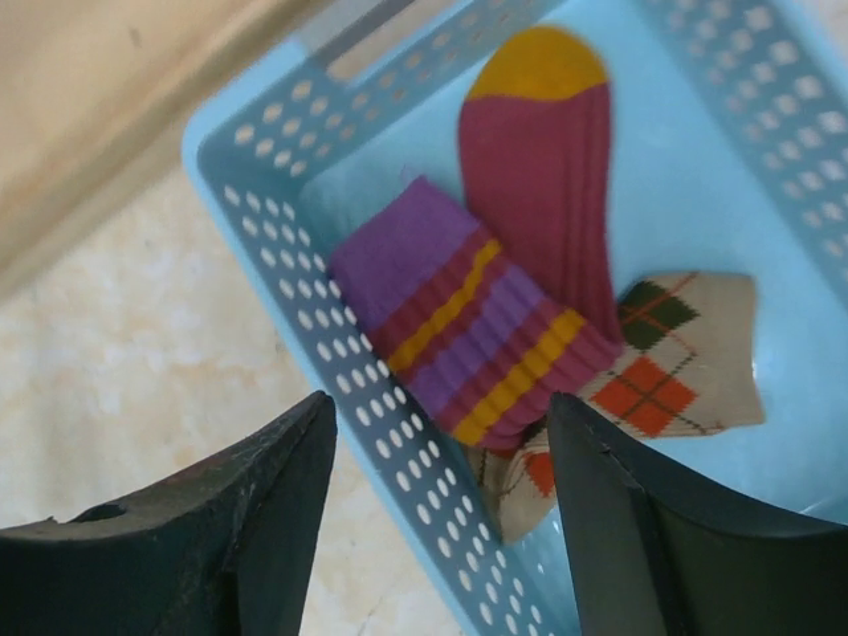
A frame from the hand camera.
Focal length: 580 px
1. What's the left-right separation from the fingertips to the blue basket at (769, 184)?
(a) 14.7 cm right
(b) 14.7 cm left
a
2. How far does the blue basket lie from the point of view of this shot?
(a) 12.4 cm
(b) 26.1 cm
b
